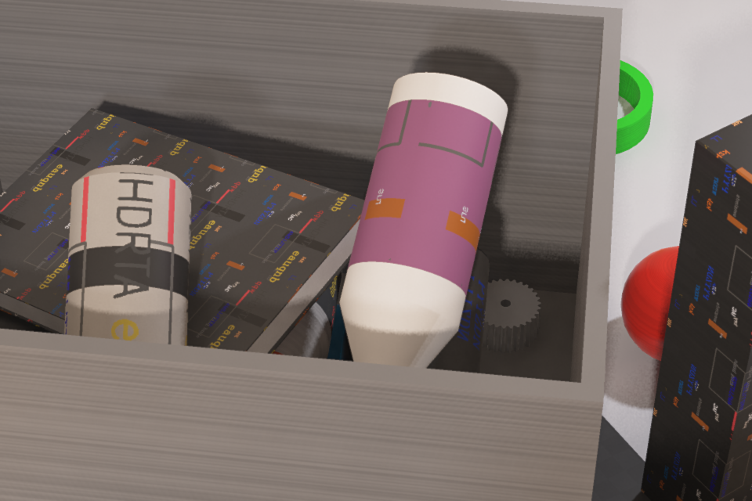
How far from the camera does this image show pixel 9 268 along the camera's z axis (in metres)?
0.867

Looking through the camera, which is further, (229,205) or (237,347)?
(229,205)

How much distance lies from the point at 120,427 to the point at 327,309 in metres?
0.170

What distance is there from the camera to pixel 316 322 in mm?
860

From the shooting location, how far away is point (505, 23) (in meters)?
0.912

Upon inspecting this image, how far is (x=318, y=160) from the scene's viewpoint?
3.285 ft

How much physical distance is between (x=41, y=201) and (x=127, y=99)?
11.4 centimetres

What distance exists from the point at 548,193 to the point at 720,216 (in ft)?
0.787

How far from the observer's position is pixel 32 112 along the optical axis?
1007 mm

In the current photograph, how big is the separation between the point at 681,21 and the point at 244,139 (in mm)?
447

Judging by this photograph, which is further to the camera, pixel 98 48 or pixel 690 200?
pixel 98 48

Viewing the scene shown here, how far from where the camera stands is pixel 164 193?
0.796 metres

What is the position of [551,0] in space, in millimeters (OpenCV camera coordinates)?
(143, -204, 1305)

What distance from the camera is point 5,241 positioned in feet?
2.899

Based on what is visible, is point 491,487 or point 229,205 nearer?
point 491,487

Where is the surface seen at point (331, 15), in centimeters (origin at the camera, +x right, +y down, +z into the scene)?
(-2.6, -13.6, 92.5)

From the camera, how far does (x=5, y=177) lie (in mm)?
1048

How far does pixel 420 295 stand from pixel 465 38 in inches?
8.35

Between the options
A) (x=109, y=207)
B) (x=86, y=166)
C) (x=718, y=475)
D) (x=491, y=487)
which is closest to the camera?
(x=491, y=487)

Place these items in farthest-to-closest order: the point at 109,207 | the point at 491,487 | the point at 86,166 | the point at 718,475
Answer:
the point at 86,166 → the point at 718,475 → the point at 109,207 → the point at 491,487

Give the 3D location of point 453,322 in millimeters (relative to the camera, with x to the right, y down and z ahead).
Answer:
(38, 35, 783)

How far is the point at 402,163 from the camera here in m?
0.793

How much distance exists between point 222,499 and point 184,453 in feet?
0.115
